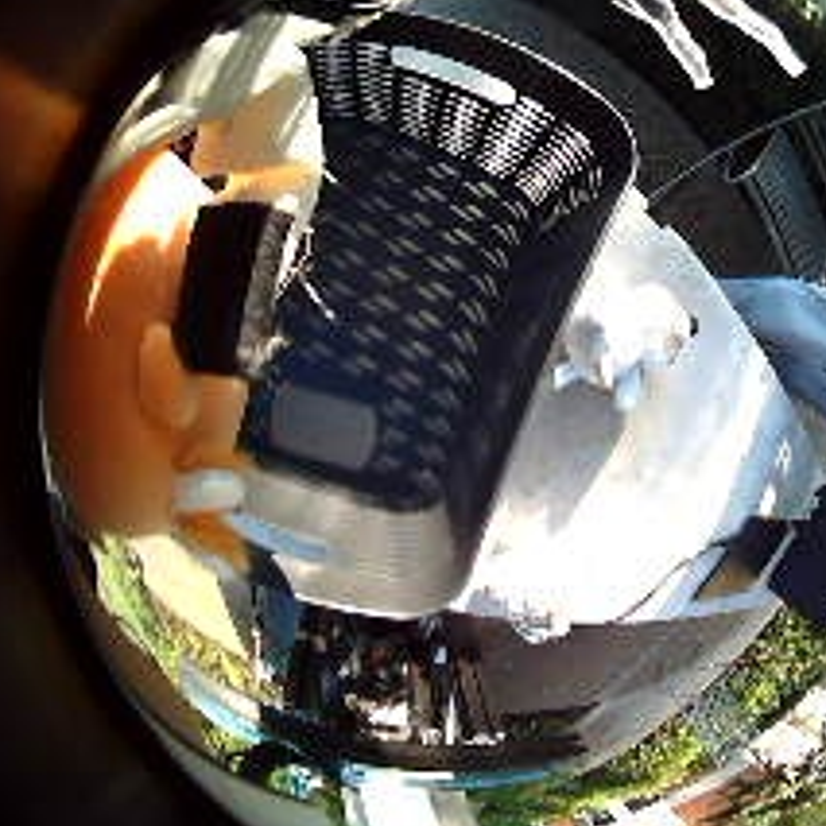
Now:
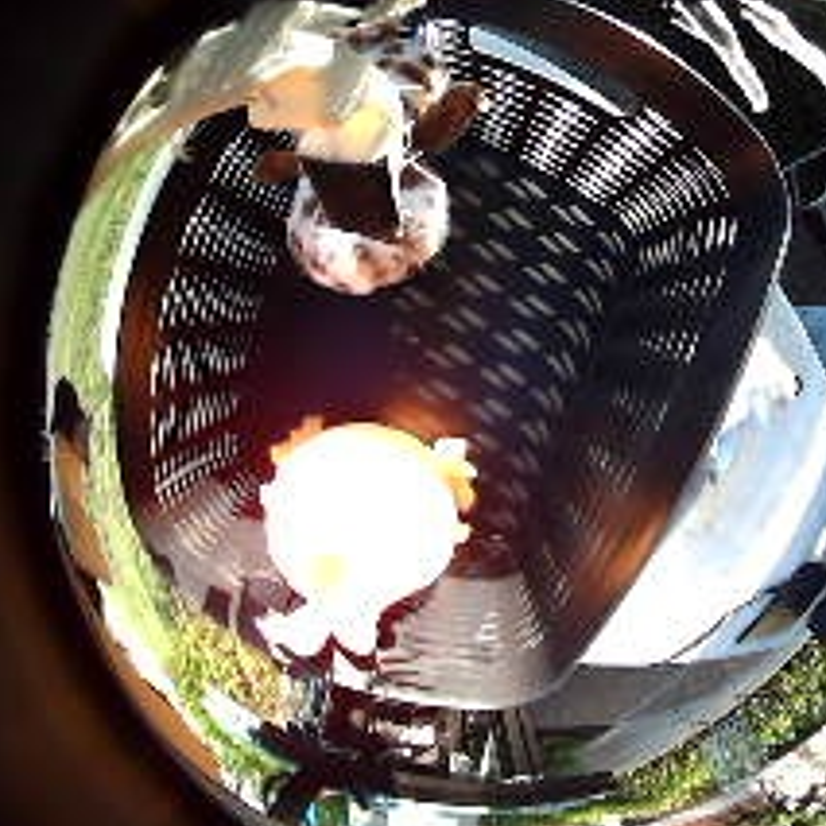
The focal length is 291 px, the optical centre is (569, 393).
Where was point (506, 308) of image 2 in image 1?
[425, 265]
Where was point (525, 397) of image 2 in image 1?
[443, 339]
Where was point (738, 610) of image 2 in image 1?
[688, 565]
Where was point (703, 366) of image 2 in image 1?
[560, 284]
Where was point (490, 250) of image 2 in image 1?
[411, 218]
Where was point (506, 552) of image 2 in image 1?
[436, 486]
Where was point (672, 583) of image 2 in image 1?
[607, 528]
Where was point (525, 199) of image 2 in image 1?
[441, 179]
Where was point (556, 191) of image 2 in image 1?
[467, 171]
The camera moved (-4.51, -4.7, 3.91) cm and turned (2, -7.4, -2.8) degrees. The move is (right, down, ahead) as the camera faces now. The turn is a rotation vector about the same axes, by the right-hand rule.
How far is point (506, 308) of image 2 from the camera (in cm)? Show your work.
Match in image 1: (425, 265)
Lens distortion: too large to triangulate
Estimated depth ≈ 21.0 cm
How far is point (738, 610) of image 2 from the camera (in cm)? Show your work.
Match in image 1: (688, 565)
Lens distortion: too large to triangulate
Estimated depth ≈ 43.0 cm
